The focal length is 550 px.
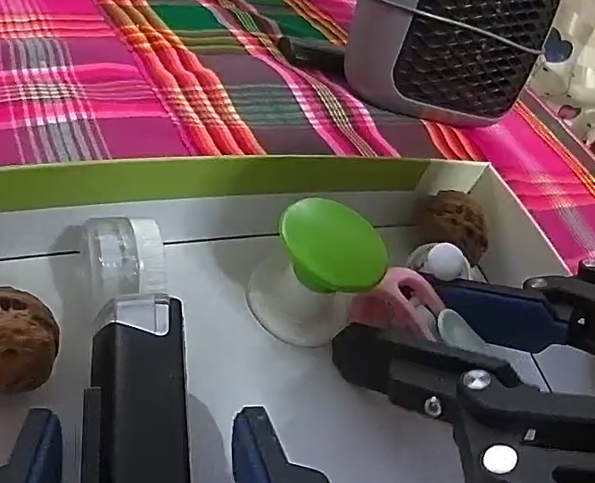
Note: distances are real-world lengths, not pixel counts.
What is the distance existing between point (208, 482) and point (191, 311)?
0.168 feet

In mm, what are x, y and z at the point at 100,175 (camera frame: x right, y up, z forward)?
(-51, 18, 136)

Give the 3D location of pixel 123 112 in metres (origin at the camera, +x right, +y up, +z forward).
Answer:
(-0.068, 0.053, 0.210)

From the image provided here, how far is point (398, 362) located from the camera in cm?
14.4

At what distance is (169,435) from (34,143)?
5.12 inches

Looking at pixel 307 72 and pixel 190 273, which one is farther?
pixel 307 72

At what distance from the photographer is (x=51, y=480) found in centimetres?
9.4

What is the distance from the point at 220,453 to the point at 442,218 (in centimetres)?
11.6

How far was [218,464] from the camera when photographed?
12.9 cm

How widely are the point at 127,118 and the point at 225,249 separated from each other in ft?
0.248

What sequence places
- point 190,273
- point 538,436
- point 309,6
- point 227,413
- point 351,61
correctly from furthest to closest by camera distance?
point 309,6, point 351,61, point 190,273, point 227,413, point 538,436

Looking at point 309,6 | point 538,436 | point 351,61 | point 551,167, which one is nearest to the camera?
point 538,436

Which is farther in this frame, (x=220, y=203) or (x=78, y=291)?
(x=220, y=203)

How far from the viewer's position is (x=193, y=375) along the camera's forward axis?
142mm

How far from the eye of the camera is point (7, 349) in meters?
0.103

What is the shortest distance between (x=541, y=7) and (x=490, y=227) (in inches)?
5.40

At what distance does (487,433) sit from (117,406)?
78mm

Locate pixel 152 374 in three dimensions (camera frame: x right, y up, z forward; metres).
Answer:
(-0.030, -0.028, 0.109)

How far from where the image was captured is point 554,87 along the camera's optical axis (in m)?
0.733

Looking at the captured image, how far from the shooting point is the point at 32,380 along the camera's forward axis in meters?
0.109

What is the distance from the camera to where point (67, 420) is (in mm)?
119

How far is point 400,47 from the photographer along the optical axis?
256 mm

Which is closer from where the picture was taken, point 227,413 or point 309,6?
point 227,413
